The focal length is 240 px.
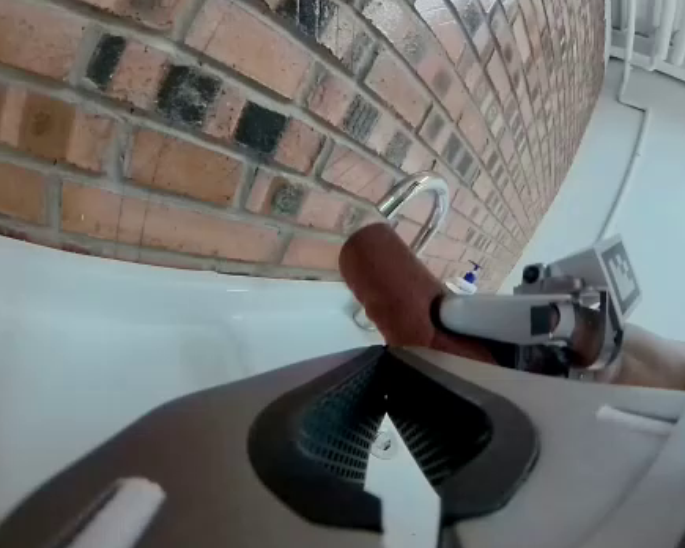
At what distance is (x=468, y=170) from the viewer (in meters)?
0.413

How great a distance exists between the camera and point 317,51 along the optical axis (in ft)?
0.555

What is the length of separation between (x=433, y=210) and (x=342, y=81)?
0.664 ft

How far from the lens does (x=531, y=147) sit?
52.1 centimetres

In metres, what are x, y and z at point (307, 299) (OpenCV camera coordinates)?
(-0.051, 0.039, 0.356)

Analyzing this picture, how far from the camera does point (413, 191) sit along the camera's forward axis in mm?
226

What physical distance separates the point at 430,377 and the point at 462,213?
1.711ft

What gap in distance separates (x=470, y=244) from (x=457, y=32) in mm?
557

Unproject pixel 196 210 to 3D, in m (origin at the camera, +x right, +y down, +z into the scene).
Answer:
(-0.147, -0.059, 0.217)

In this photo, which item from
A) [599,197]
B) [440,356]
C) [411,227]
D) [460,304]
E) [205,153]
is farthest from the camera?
[599,197]

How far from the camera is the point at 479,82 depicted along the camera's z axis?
0.915 ft

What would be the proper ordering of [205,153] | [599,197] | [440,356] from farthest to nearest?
1. [599,197]
2. [205,153]
3. [440,356]

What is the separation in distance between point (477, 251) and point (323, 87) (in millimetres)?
711

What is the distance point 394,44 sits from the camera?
191mm

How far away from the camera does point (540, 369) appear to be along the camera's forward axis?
0.150 m

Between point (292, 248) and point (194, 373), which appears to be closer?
point (194, 373)

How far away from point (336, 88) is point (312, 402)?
10.46 inches

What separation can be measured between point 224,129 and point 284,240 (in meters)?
0.145

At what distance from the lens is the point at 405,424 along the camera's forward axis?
0.099 m

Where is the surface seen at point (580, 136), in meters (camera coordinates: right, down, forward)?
(1.357, -0.759, 0.811)

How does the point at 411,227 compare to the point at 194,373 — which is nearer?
the point at 194,373

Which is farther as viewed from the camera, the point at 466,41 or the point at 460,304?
the point at 466,41

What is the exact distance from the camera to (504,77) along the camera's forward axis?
297mm
